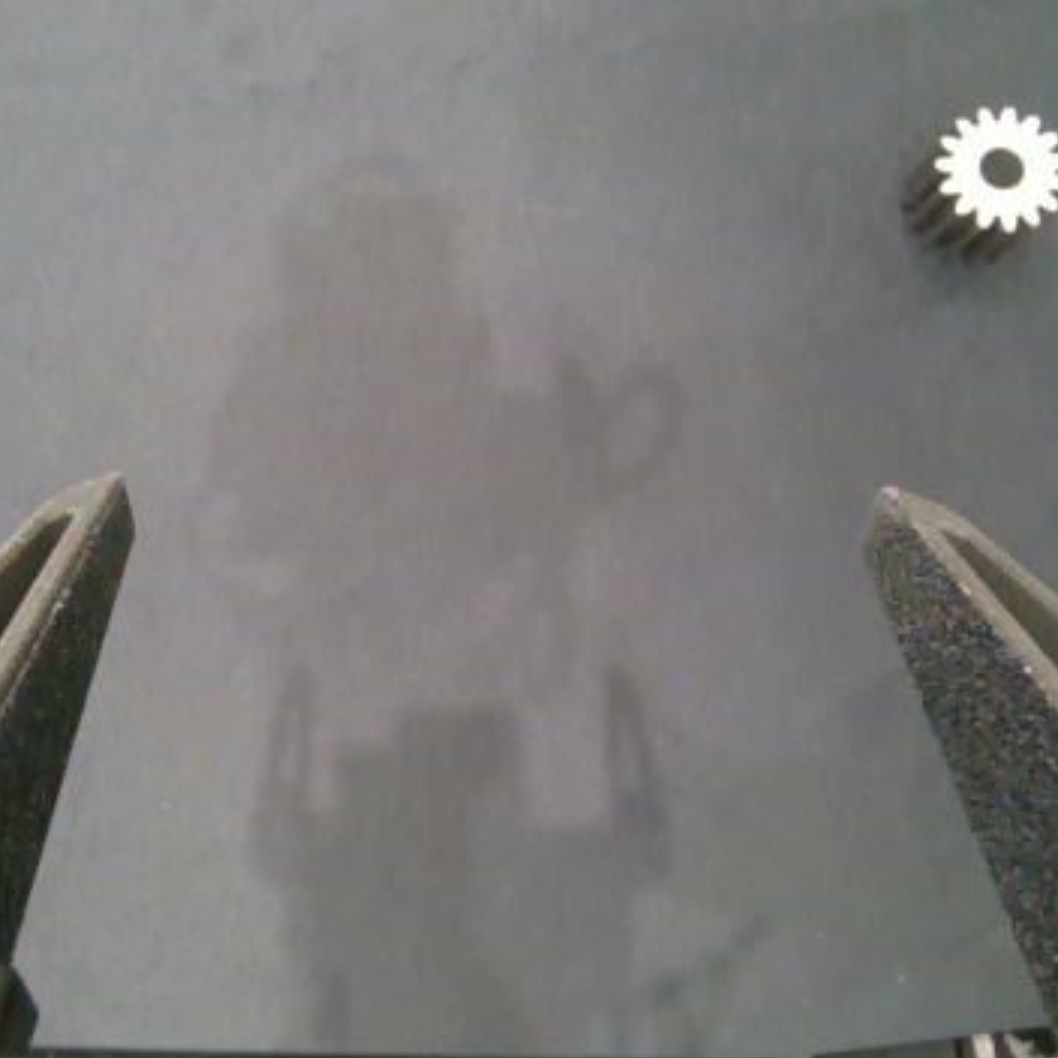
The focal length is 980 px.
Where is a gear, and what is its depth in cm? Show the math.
Location: (981, 190)
Opposite edges: (941, 144), (1035, 224)
Size in pixels = √((1035 - 941)² + (224 - 144)²) = 123 px
Real size ≈ 3.9 cm
Distance from the camera = focal length × real size / size in pixels = 980 × 3.9 / 123 = 31.1 cm
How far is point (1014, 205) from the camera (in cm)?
31.0
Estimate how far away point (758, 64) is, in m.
0.35
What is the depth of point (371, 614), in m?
0.32
